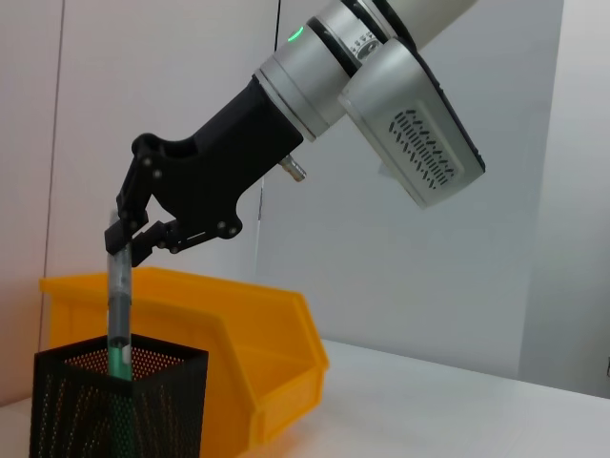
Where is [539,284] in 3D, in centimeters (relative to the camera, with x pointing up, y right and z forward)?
(-20.1, 90.2, 218.9)

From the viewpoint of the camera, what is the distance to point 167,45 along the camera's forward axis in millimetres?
666

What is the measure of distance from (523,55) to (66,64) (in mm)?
555

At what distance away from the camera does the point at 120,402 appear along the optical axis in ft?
0.992

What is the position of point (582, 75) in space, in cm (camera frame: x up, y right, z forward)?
(56.2, 102.7, 212.1)

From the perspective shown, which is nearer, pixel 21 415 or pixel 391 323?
pixel 21 415

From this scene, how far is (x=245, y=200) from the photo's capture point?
2.829 ft

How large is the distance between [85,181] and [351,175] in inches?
15.52

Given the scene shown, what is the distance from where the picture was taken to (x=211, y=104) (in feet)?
2.474

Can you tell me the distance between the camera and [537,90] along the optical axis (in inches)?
29.73

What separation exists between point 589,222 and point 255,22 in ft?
5.662

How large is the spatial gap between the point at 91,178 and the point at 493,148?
50.5 centimetres

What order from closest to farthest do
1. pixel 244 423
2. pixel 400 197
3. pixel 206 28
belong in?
pixel 244 423 < pixel 206 28 < pixel 400 197

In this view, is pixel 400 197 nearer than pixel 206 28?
No

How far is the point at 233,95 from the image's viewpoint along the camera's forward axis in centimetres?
79.7

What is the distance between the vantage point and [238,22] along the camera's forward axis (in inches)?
31.07

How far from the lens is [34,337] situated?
55.2 centimetres

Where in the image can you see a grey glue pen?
(117, 297)
